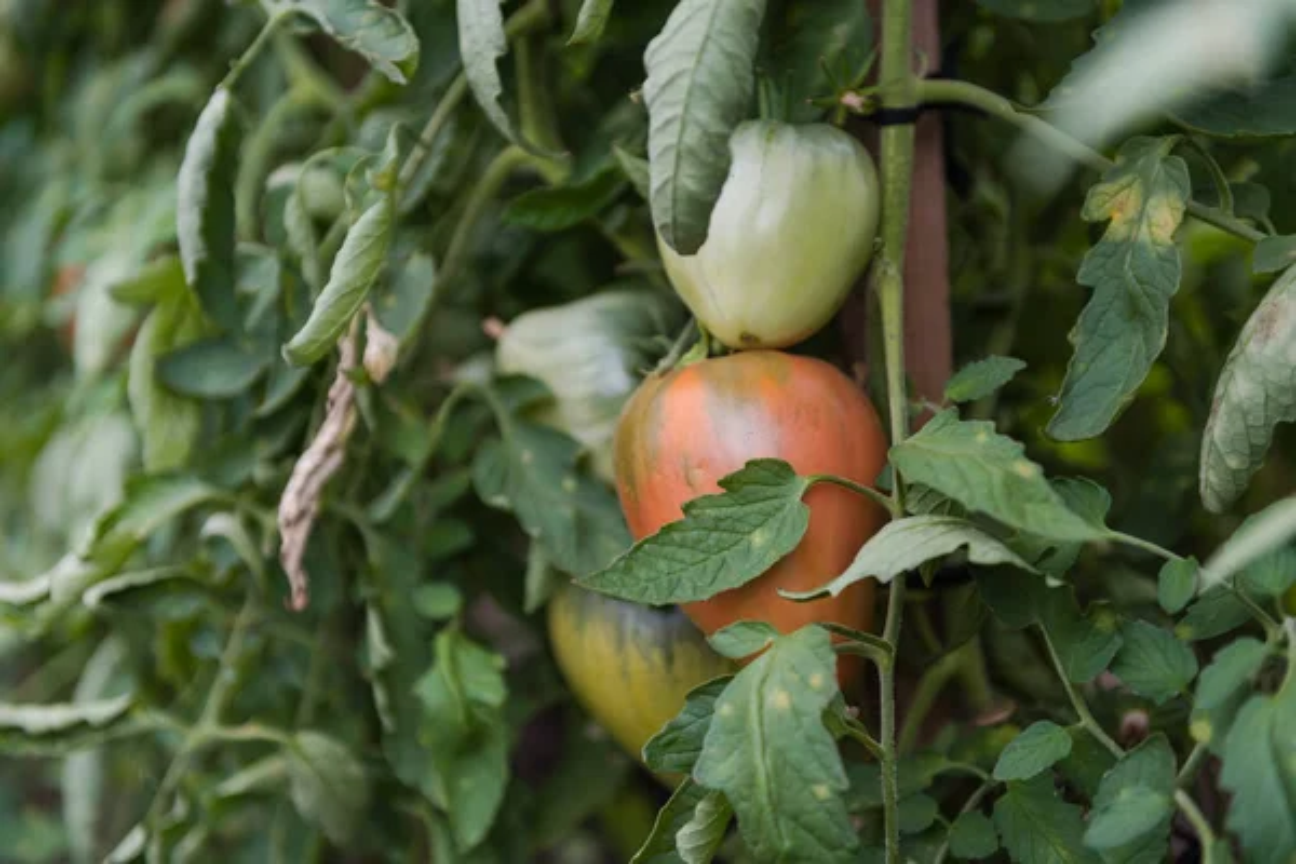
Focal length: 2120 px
Straight-line distance, the curled dry leaf at pixel x=316, y=471 to the ripening orange tomato at pixel x=750, y=428: 16 centimetres.
Physically, the curled dry leaf at pixel x=316, y=471 is about 10 centimetres in length.
The physical length of the green tomato at pixel x=780, y=236 comes to roughly 7 centimetres.
The length of the leaf with yellow spot at pixel x=1124, y=286 is about 9 centimetres.
distance from the plant stem at pixel x=1061, y=141 to the green tomato at pixel x=780, y=236 is roughly 9 centimetres
The range from the camera to the curled dry leaf at pixel x=316, y=471 is 70 centimetres.
A grasp on the ripening orange tomato at pixel x=750, y=428 requires a jaw opening of about 8 centimetres.
